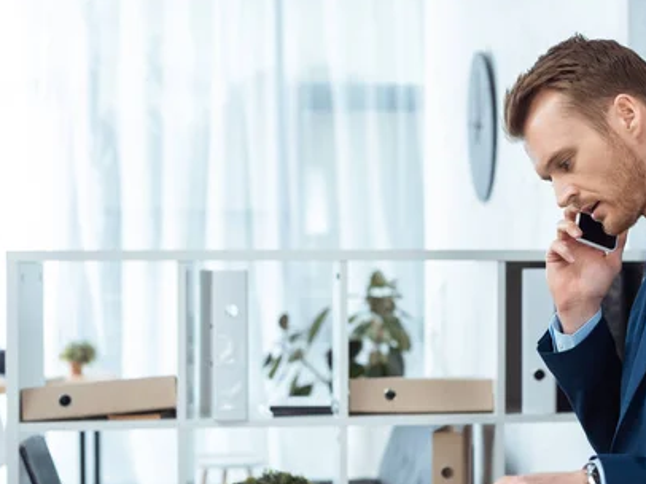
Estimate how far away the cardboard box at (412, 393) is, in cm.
285.5
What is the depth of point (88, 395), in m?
2.807
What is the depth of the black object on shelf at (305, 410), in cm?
289.6
